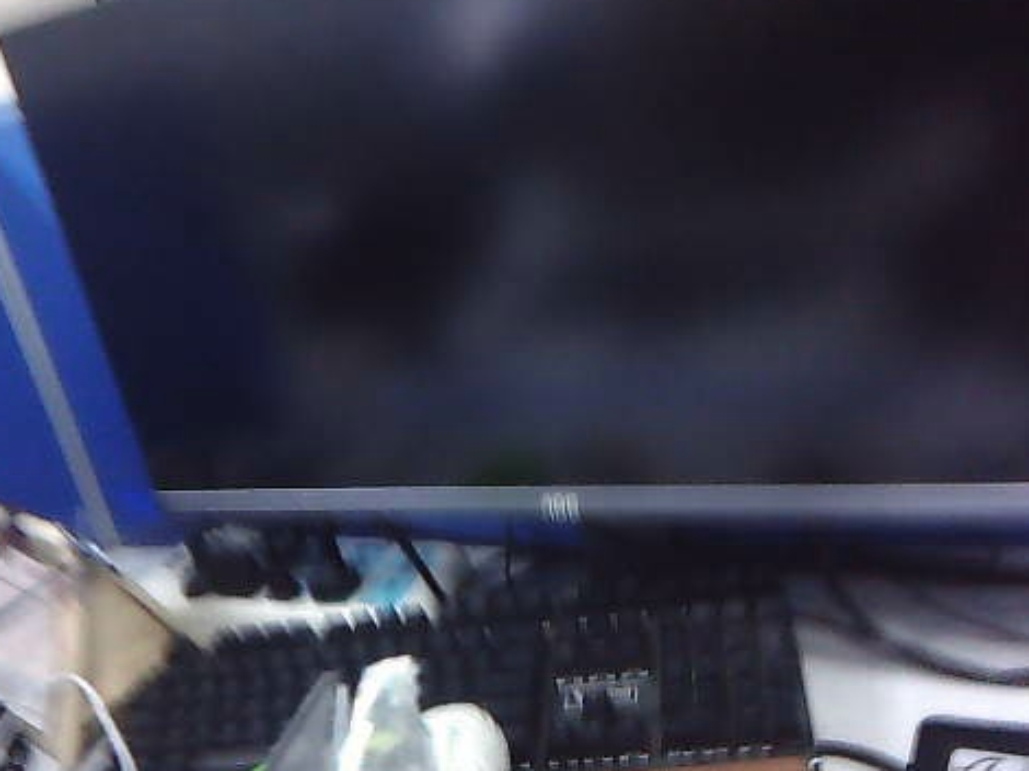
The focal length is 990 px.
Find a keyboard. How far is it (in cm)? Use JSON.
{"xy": [616, 677], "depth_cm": 57.8}
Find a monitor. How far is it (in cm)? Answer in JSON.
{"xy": [671, 174], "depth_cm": 49.2}
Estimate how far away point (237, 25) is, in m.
0.560
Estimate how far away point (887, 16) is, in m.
0.432
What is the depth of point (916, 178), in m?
0.449
